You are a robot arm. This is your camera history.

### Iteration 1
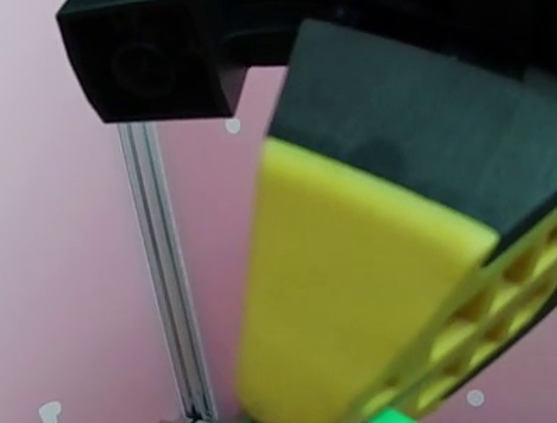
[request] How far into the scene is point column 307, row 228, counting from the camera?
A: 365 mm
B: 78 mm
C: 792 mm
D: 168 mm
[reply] B
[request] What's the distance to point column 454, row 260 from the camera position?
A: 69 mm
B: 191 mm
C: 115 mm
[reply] A
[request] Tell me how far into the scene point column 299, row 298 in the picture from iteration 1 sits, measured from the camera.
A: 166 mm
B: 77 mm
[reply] B
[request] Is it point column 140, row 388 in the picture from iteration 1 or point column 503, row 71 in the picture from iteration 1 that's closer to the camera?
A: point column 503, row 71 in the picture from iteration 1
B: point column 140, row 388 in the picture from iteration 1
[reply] A

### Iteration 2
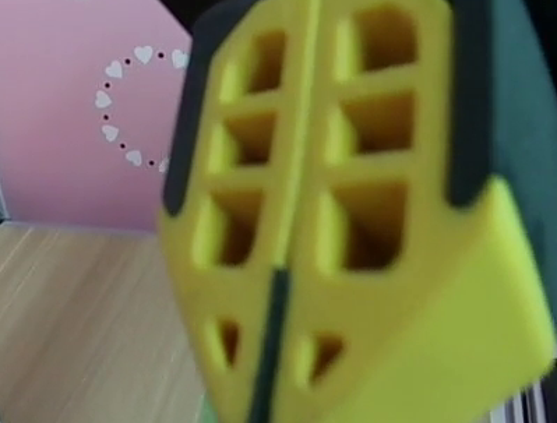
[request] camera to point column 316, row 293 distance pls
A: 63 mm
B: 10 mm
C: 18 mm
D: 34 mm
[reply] A

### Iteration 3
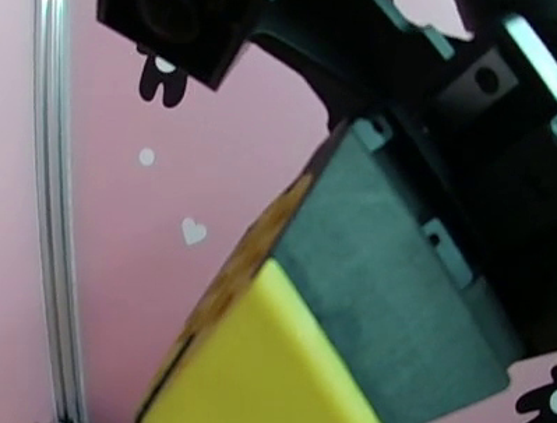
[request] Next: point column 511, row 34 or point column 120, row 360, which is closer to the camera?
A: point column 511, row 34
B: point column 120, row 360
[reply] A
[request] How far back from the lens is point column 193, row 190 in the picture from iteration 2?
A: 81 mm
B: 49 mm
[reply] A
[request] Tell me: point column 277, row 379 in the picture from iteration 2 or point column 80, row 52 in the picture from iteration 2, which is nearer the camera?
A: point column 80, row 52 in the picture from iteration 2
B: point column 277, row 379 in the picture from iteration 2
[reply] B
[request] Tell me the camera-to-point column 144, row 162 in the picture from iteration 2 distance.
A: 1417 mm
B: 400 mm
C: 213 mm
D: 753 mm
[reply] D
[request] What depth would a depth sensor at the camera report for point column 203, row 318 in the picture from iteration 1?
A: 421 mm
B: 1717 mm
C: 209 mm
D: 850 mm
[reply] D
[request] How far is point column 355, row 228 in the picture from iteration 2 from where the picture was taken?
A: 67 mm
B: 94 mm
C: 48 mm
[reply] A
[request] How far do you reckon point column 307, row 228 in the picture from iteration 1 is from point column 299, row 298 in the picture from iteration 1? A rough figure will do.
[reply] 9 mm
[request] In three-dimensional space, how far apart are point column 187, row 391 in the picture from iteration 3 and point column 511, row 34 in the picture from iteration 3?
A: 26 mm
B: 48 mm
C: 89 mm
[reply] C
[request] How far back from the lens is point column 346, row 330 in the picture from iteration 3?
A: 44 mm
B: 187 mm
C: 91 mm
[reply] C
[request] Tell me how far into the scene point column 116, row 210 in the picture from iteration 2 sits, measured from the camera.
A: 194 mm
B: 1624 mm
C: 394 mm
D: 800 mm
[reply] D
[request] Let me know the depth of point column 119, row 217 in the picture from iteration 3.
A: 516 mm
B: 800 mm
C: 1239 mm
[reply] B
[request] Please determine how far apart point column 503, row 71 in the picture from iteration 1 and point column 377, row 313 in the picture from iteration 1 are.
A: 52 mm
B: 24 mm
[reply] A
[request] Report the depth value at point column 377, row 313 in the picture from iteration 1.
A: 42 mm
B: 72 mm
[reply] B
